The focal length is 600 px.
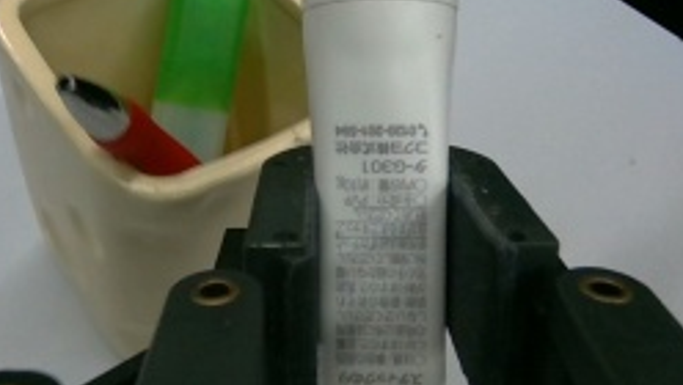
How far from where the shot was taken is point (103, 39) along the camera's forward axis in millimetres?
177

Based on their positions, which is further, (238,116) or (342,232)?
(238,116)

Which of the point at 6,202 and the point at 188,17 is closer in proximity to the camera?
the point at 188,17

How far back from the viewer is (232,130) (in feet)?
0.668

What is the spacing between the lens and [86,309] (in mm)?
220

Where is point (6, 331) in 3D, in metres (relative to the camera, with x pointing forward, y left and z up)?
(0.209, 0.117, -0.049)

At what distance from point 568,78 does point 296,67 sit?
9.82 inches

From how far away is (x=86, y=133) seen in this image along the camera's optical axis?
0.120m

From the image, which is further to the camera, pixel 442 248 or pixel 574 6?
pixel 574 6

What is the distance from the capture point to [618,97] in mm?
378

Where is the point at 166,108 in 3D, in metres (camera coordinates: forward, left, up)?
(0.185, 0.055, 0.027)

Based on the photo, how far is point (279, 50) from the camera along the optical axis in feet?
0.623

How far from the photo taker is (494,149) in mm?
323

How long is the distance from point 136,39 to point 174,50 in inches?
0.63

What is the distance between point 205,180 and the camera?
130mm

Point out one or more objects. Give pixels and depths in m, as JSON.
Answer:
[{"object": "white tube", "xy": [381, 114], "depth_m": 0.076}, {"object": "cream cup", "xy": [141, 224], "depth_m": 0.133}]

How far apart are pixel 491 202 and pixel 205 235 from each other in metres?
0.083

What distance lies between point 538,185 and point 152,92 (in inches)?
8.02
